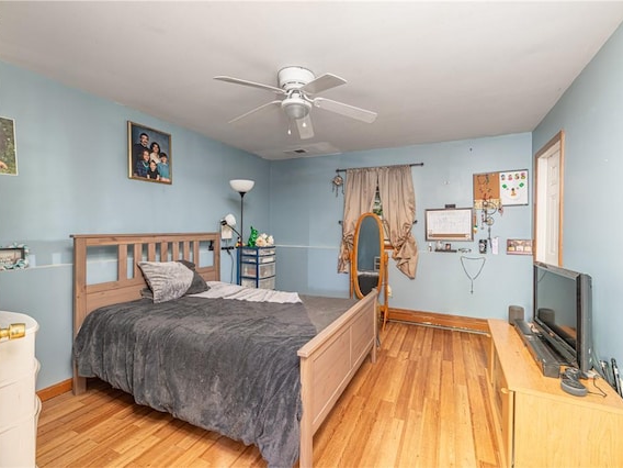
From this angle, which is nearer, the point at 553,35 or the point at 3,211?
the point at 553,35

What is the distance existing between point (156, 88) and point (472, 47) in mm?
2342

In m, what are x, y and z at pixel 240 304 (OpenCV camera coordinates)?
(-0.60, 0.61, 2.54)

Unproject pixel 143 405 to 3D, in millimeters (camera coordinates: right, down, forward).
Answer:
(-1248, 1282, 2254)

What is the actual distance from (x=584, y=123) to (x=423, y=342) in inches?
99.2

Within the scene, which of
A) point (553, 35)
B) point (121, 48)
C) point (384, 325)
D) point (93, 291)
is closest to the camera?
point (553, 35)

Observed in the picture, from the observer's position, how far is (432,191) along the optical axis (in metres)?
3.83

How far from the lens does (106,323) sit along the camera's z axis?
227cm

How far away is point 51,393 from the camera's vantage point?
2.35 metres

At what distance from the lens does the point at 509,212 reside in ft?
11.2

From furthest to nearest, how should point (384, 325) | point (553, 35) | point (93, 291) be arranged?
1. point (384, 325)
2. point (93, 291)
3. point (553, 35)

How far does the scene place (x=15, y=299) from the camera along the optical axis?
2.16 m

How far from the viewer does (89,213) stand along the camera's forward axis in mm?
2589

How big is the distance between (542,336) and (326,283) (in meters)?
2.93

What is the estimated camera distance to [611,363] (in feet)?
4.88

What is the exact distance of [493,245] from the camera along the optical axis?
3.50m

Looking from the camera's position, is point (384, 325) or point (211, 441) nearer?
point (211, 441)

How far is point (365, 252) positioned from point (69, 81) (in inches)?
132

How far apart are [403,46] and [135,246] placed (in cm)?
272

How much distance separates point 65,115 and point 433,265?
4.08 meters

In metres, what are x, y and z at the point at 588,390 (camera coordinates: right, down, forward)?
(1.35, 0.76, 1.35)

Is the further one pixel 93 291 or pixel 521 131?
pixel 521 131

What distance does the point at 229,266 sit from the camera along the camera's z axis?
4024 millimetres
